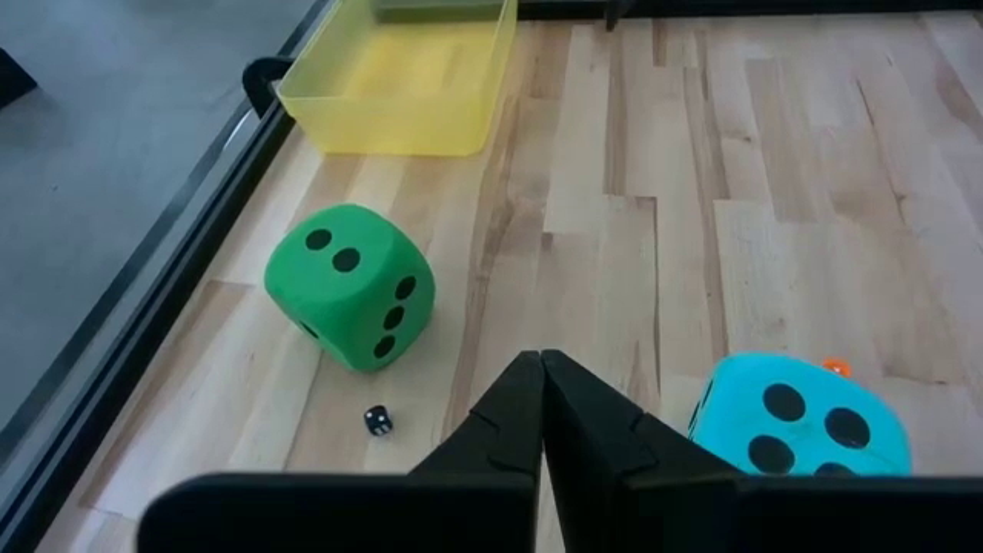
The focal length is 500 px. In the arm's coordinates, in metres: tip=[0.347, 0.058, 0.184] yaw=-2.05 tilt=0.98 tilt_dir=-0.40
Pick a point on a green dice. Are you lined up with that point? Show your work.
Green dice: pixel (349, 275)
Where the gripper would land if lowered vertically: (558, 530)
Offset right in the picture ≈ -0.110 m
Offset up in the picture ≈ 0.122 m
Picture right, in the arm's axes = (cos(yaw), sin(yaw)) = (cos(-2.05), sin(-2.05)) = (-0.461, -0.887)
Picture up, in the arm's axes = (-sin(yaw), cos(yaw)) = (0.887, -0.461)
Move = offset right * picture right + offset up * picture up = -0.110 * (-0.461, -0.887) + 0.122 * (0.887, -0.461) = (0.159, 0.041) m
Goal = tip + move = (0.347, 0.058) + (0.159, 0.041) = (0.506, 0.099) m
Distance to move = sqrt(0.159^2 + 0.041^2) = 0.164 m
Lined up (within 0.02 m)? 0.164 >= 0.02, so no
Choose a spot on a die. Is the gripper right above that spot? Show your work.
Die: pixel (787, 420)
Where the gripper would land if lowered vertically: (558, 530)
Offset right in the picture ≈ 0.102 m
Offset up in the picture ≈ 0.028 m
Picture right, in the arm's axes = (cos(yaw), sin(yaw)) = (cos(-2.05), sin(-2.05)) = (-0.461, -0.887)
Picture up, in the arm's axes = (-sin(yaw), cos(yaw)) = (0.887, -0.461)
Move = offset right * picture right + offset up * picture up = 0.102 * (-0.461, -0.887) + 0.028 * (0.887, -0.461) = (-0.022, -0.103) m
Goal = tip + move = (0.347, 0.058) + (-0.022, -0.103) = (0.325, -0.045) m
Distance to move = sqrt((-0.022)^2 + (-0.103)^2) = 0.105 m
Lined up (within 0.02 m)? 0.105 >= 0.02, so no
